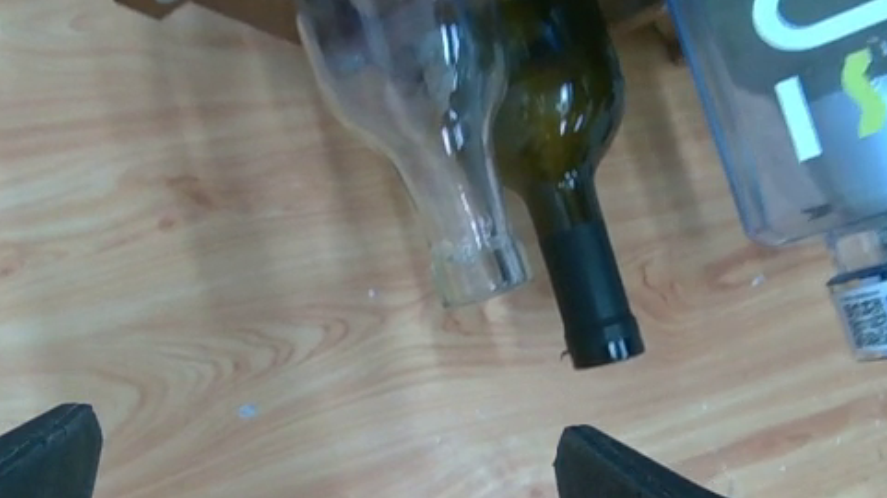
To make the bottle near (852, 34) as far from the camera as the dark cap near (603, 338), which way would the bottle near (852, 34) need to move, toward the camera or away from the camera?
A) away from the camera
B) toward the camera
A)
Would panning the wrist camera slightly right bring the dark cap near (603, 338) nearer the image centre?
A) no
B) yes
B)
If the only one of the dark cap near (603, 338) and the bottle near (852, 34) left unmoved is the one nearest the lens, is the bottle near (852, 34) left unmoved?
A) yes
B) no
A)
